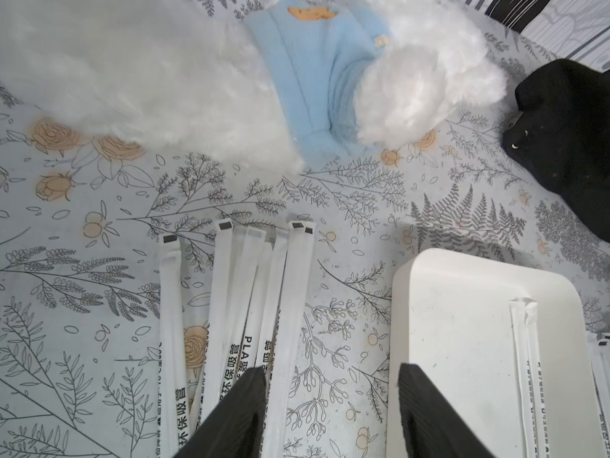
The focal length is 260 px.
Which is at a greater distance from the camera, the point at [184, 171] or the point at [516, 66]?
Answer: point at [516, 66]
What's the distance from my viewpoint to the point at [204, 350] (centimeters)? Digits only.
Answer: 18.9
Compute the depth of the point at [158, 100] in camera coordinates. Measure in centimeters. Digits only.
Answer: 11.4
Depth of the point at [512, 303] from the viewer (centimeters)? Digits only.
Answer: 24.3
What's the distance to the point at [281, 197] from the camera position (centimeters)? Digits only.
Answer: 22.8
